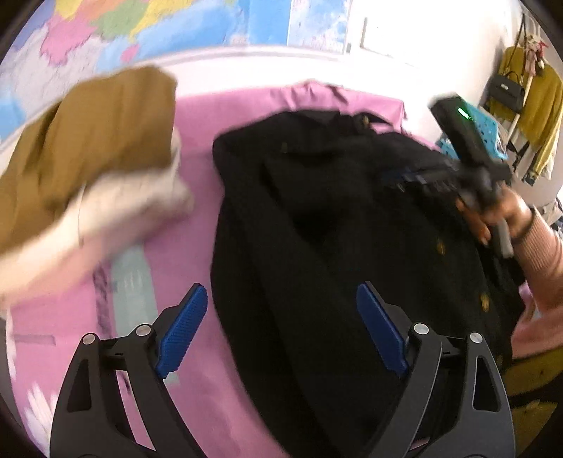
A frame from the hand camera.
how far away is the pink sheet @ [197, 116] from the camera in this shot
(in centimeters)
32 cm.
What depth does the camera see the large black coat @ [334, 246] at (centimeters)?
20 cm.
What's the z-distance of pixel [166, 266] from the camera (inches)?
7 in.
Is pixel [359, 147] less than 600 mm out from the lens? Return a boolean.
True
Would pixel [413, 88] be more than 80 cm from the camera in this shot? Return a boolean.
False
